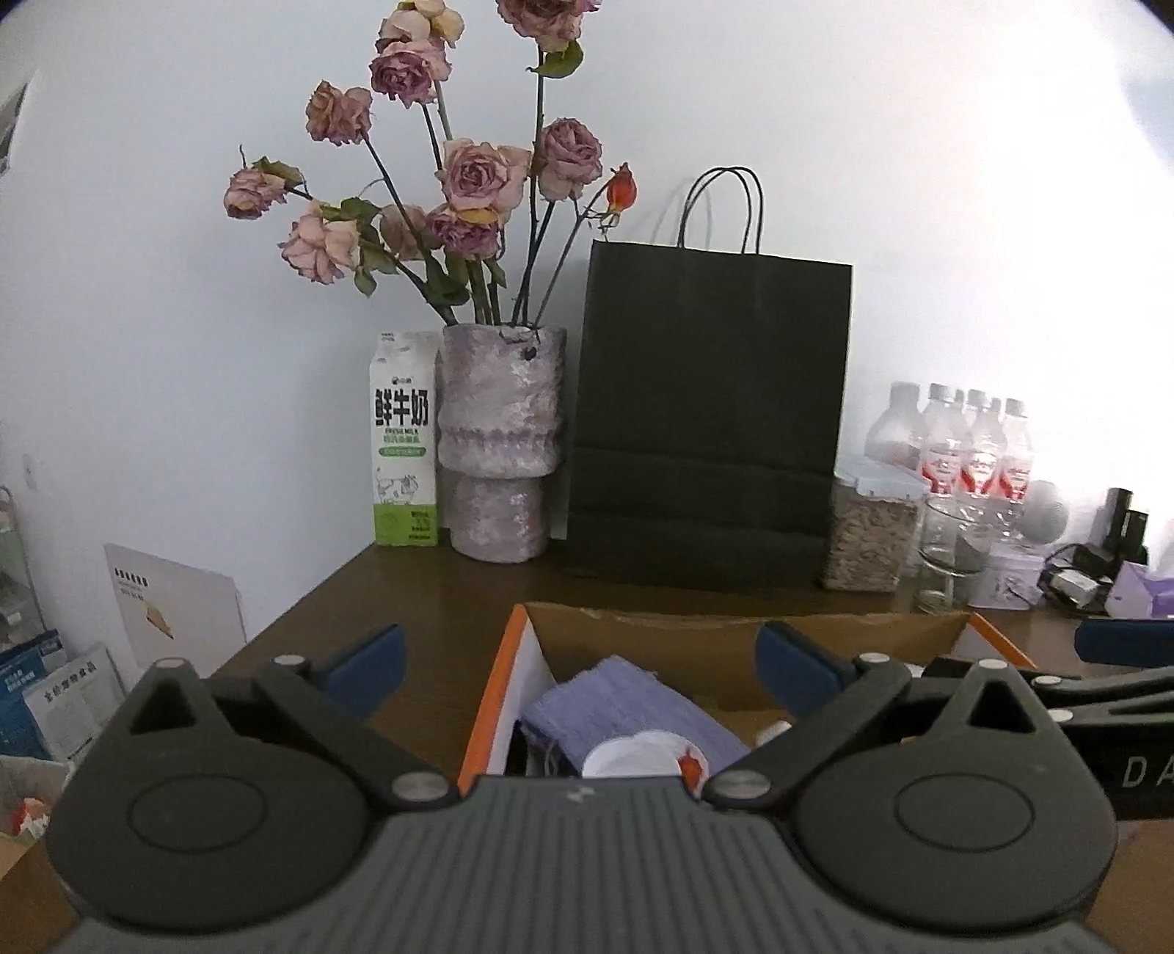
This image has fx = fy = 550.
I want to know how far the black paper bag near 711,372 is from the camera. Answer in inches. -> 19.2 inches.
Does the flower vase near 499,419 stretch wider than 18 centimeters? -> No.
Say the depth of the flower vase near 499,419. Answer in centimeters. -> 51.1 centimeters.
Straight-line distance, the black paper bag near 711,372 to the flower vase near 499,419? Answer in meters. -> 0.202 meters.
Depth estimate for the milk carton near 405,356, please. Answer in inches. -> 21.4 inches.
